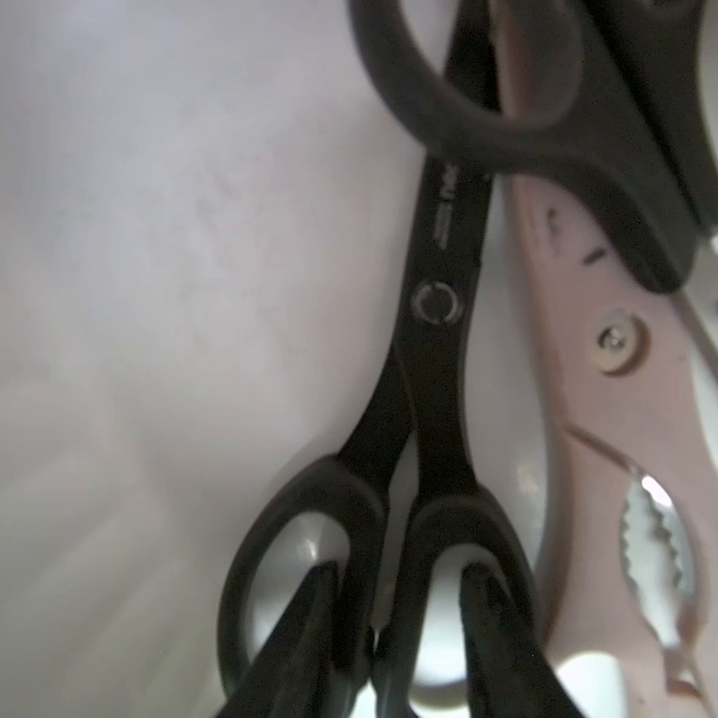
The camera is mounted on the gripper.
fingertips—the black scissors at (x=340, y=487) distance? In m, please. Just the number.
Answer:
0.032
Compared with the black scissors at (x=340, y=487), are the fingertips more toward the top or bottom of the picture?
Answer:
bottom
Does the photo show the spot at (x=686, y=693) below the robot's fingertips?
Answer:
yes
